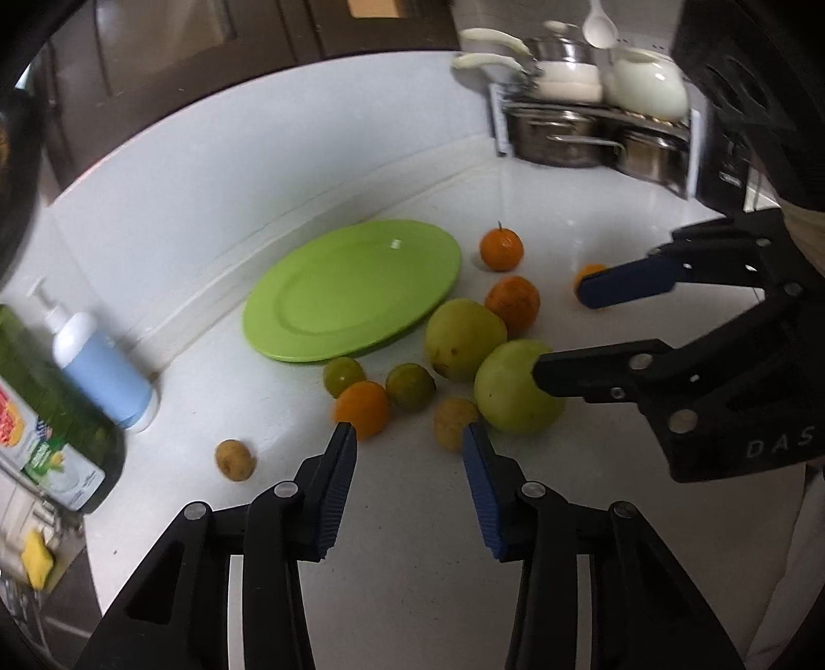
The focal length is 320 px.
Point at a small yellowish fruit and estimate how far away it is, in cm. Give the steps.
Position in the image: (452, 423)
Opposite edges: (439, 445), (465, 398)
Apparent span = sqrt((465 - 439)**2 + (445 - 398)**2) = 54 px
Real span ~ 2.9 cm
Distance from the camera = focal length * real span / apparent span = 320 * 2.9 / 54 = 17.2 cm
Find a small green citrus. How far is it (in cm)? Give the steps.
Position in the image: (410, 387)
Opposite edges: (394, 368), (426, 407)
Apparent span = sqrt((426 - 394)**2 + (407 - 368)**2) = 50 px
Real span ~ 3.1 cm
Distance from the camera = focal length * real span / apparent span = 320 * 3.1 / 50 = 19.8 cm
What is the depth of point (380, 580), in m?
0.128
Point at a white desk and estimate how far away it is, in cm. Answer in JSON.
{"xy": [413, 593], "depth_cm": 12.1}
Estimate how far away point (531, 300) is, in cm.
19.7
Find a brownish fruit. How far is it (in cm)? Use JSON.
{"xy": [235, 460], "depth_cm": 17.1}
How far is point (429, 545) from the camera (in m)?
0.137
